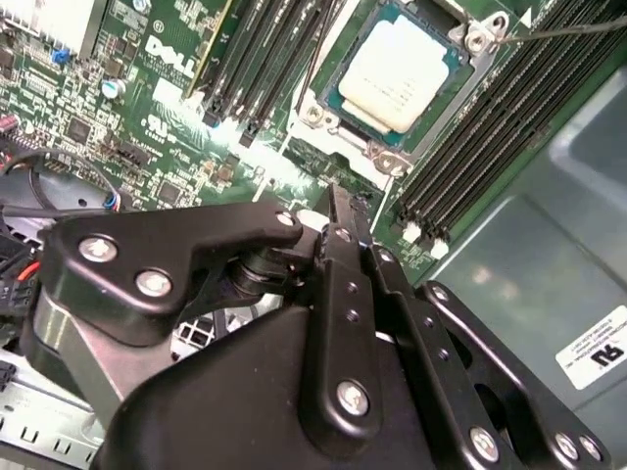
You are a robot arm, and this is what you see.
depth of the surface at x=215, y=72 (mm): 192
the surface at x=26, y=417 z-depth (mm): 211
the surface at x=146, y=221 range from camera (mm): 81
the surface at x=25, y=182/the surface at x=277, y=256 farther from lens: surface at x=25, y=182
